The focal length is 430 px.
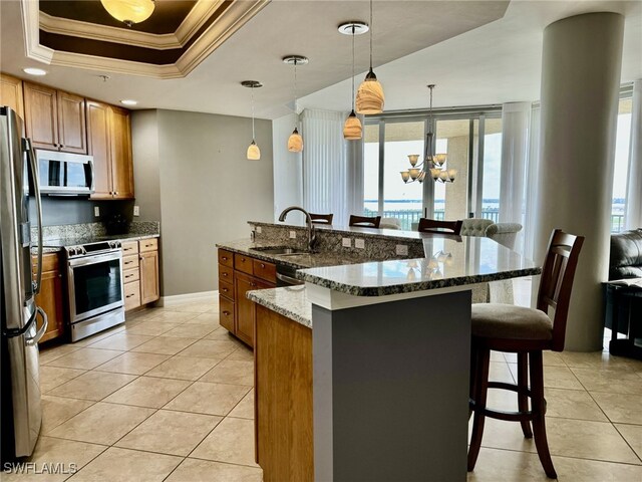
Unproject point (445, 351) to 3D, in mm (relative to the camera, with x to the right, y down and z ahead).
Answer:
(443, 394, 1530)

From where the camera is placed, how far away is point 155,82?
4.23 meters

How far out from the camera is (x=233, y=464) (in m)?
2.16

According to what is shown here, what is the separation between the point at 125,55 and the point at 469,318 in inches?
153

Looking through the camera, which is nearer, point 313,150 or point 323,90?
point 323,90

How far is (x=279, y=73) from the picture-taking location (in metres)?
4.00

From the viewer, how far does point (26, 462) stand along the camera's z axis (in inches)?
86.4

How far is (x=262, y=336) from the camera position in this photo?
1771mm

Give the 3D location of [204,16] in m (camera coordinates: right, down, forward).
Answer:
(-0.91, -1.75, 3.37)

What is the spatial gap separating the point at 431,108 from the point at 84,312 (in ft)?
19.7

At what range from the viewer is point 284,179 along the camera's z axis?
24.1 feet

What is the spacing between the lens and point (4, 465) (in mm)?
2154

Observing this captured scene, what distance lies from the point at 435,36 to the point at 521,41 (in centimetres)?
170

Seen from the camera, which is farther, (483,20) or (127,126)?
(127,126)

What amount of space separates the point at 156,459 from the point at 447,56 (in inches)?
180

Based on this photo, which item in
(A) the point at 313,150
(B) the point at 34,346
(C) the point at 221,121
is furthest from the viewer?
(A) the point at 313,150

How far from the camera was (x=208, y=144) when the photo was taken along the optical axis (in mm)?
5828

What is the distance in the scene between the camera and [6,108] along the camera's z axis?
6.89 ft

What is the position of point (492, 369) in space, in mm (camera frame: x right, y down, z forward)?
(1345, 1006, 3389)

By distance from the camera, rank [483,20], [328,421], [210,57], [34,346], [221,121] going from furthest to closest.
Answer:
1. [221,121]
2. [210,57]
3. [483,20]
4. [34,346]
5. [328,421]

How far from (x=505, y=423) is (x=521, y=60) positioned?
160 inches

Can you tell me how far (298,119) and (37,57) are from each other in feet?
14.8
